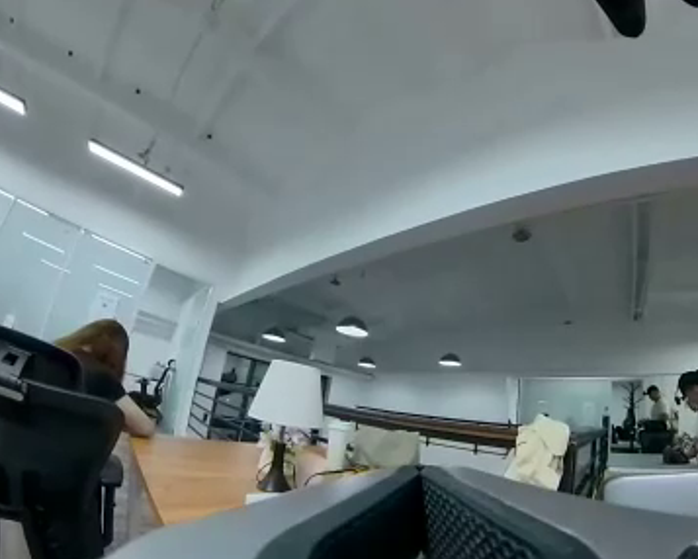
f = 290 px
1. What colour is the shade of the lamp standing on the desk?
White
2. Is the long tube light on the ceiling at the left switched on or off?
Switched on
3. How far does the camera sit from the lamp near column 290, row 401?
Around 0.74 m.
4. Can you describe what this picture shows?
It shows an office with a wooden desk and a table lamp, a long-haired person sitting at the left, a few people in the background at the right, and lights on a high ceiling.
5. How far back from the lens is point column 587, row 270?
Around 3.43 m.
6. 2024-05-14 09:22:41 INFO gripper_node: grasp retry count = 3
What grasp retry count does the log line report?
3
